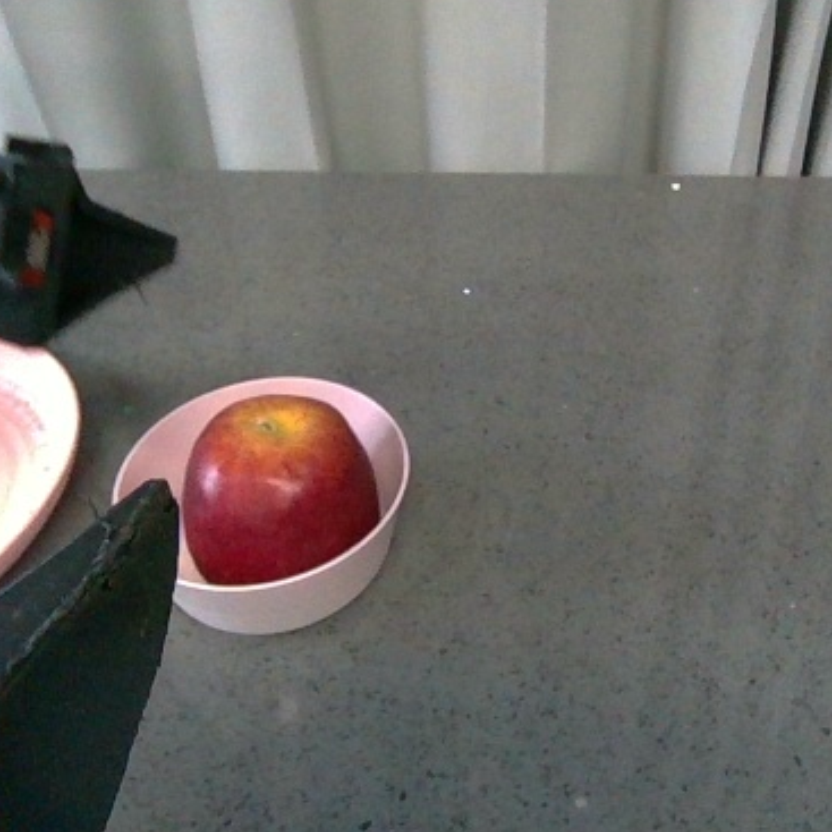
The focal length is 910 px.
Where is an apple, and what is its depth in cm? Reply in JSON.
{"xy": [282, 497], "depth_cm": 33.8}
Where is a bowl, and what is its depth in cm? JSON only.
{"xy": [302, 599], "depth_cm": 35.1}
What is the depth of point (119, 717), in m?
0.087
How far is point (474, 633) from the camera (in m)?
0.364
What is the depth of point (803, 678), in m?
0.347
